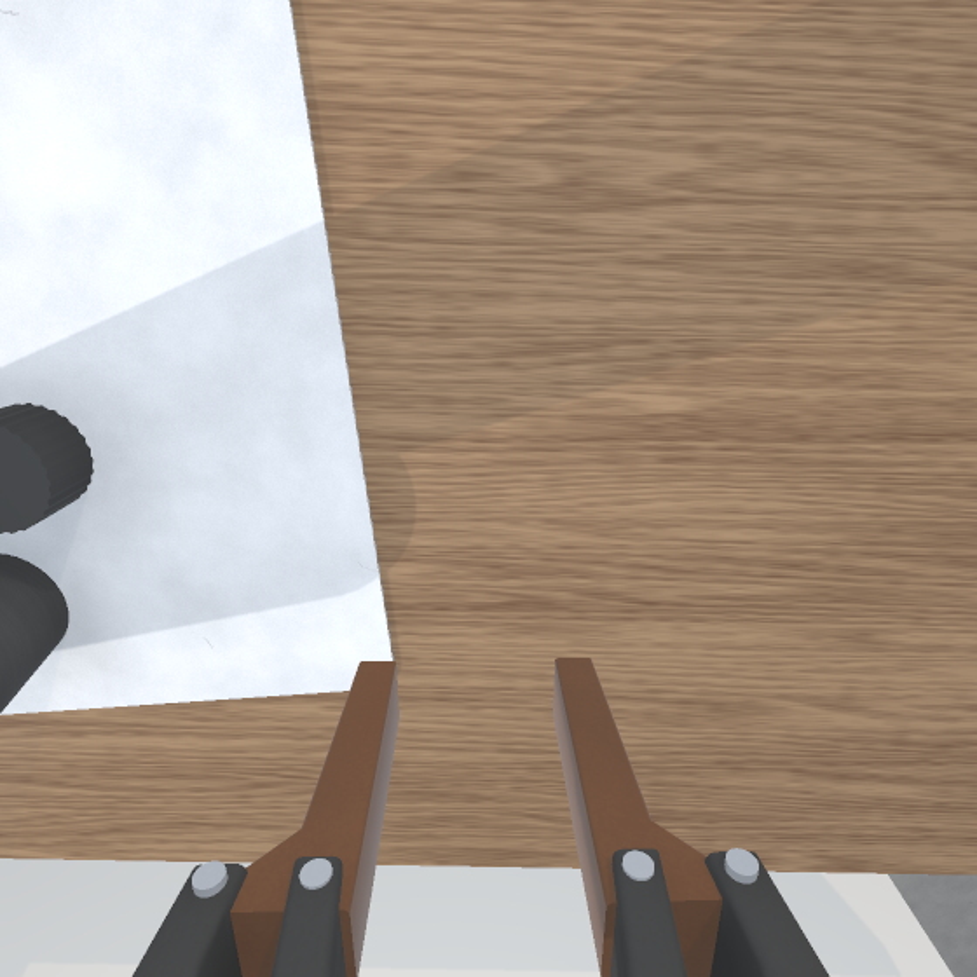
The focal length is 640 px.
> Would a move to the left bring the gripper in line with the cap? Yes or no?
Yes
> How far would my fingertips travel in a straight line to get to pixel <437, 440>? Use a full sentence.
Right now, pixel <437, 440> is 6 inches from the gripper tips.
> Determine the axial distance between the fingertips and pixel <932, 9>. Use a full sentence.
The approach depth from the fingertips to pixel <932, 9> is about 6 inches.
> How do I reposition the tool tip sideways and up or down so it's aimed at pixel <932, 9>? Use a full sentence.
In the plane at right angles to the fingers, the tool must move to align with pixel <932, 9> by 7 inches to the right and 7 inches up.
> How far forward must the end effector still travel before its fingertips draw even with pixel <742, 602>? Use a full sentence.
The forward distance from the fingertips along the gripper's pointing direction to pixel <742, 602> is 6 inches.
